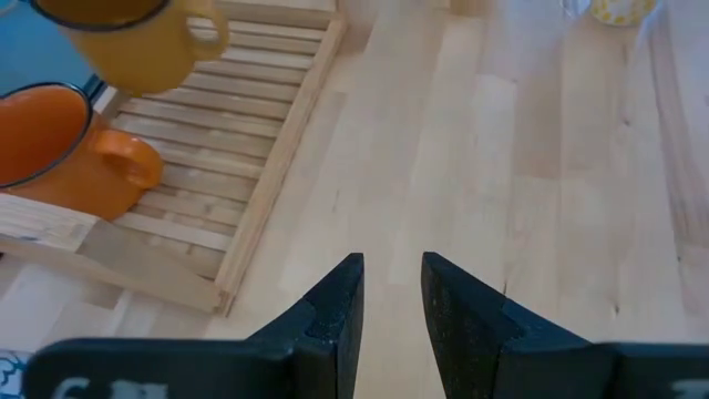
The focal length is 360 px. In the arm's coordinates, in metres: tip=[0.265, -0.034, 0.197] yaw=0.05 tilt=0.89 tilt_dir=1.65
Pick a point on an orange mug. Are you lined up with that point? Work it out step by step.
Orange mug: at (80, 166)
Going straight down, the gripper lands at: (382, 359)
Error right in the image ≈ -0.241 m
Error up in the image ≈ 0.136 m
Image right, in the arm's axes = (cos(yaw), sin(yaw)) = (cos(0.05), sin(0.05)) = (0.999, 0.050)
Image up, in the arm's axes = (-sin(yaw), cos(yaw)) = (-0.050, 0.999)
Move = error right * image right + error up * image up = -0.241 * (0.999, 0.050) + 0.136 * (-0.050, 0.999) = (-0.248, 0.124) m
Target = tip + move = (0.265, -0.034) + (-0.248, 0.124) = (0.017, 0.090) m
Distance to move = sqrt((-0.248)^2 + 0.124^2) = 0.277 m
Lined up (within 0.02 m)? 0.277 >= 0.02, so no
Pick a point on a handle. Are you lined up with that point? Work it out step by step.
Handle: at (131, 155)
Going straight down, the gripper lands at: (382, 359)
Error right in the image ≈ -0.211 m
Error up in the image ≈ 0.154 m
Image right, in the arm's axes = (cos(yaw), sin(yaw)) = (cos(0.05), sin(0.05)) = (0.999, 0.050)
Image up, in the arm's axes = (-sin(yaw), cos(yaw)) = (-0.050, 0.999)
Move = error right * image right + error up * image up = -0.211 * (0.999, 0.050) + 0.154 * (-0.050, 0.999) = (-0.218, 0.143) m
Target = tip + move = (0.265, -0.034) + (-0.218, 0.143) = (0.047, 0.109) m
Distance to move = sqrt((-0.218)^2 + 0.143^2) = 0.261 m
Lined up (within 0.02 m)? 0.261 >= 0.02, so no
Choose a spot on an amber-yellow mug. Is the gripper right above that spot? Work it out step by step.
Amber-yellow mug: at (136, 43)
Going straight down, the gripper lands at: (382, 359)
Error right in the image ≈ -0.204 m
Error up in the image ≈ 0.238 m
Image right, in the arm's axes = (cos(yaw), sin(yaw)) = (cos(0.05), sin(0.05)) = (0.999, 0.050)
Image up, in the arm's axes = (-sin(yaw), cos(yaw)) = (-0.050, 0.999)
Move = error right * image right + error up * image up = -0.204 * (0.999, 0.050) + 0.238 * (-0.050, 0.999) = (-0.216, 0.228) m
Target = tip + move = (0.265, -0.034) + (-0.216, 0.228) = (0.049, 0.194) m
Distance to move = sqrt((-0.216)^2 + 0.228^2) = 0.314 m
Lined up (within 0.02 m)? 0.314 >= 0.02, so no
